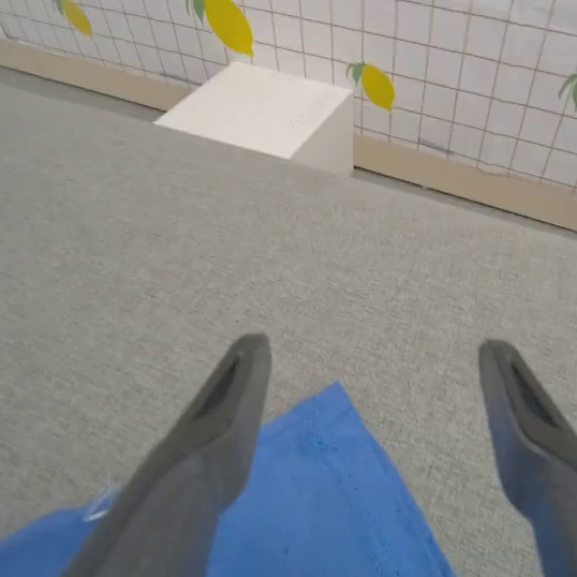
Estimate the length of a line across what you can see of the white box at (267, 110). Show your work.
True span ≈ 25.3 cm
Edges: (194, 90), (352, 134)
Span in pixels = sqrt((352 - 194)^2 + (134 - 90)^2) = 164 px
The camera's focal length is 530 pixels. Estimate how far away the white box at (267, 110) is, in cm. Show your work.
Distance from the camera = focal length * true span / span in pixels = 530 * 25.3 / 164 = 81.8 cm
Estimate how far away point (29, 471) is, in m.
0.190
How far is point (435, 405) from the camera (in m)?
0.215
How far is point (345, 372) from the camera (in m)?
0.223
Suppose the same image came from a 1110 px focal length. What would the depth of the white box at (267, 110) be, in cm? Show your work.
Distance from the camera = focal length * true span / span in pixels = 1110 * 25.3 / 164 = 171.2 cm
